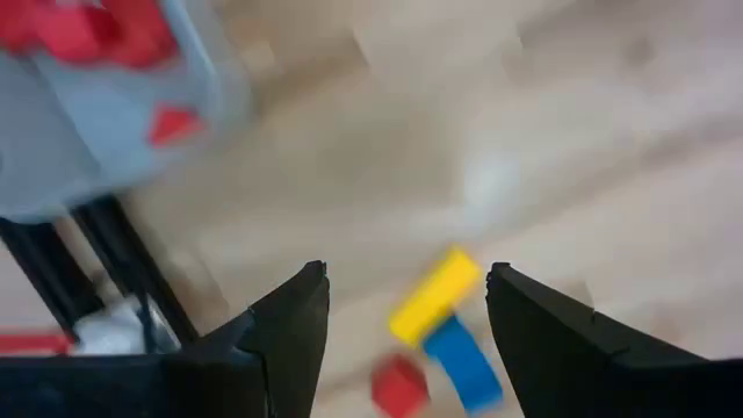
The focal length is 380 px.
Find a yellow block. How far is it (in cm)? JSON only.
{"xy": [449, 282], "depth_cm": 25.8}
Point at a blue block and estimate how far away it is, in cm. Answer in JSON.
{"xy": [449, 346], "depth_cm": 26.0}
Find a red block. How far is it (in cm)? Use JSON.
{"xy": [398, 379], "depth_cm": 25.8}
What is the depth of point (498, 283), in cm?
9.4
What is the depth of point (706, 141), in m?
0.25
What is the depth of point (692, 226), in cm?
26.4
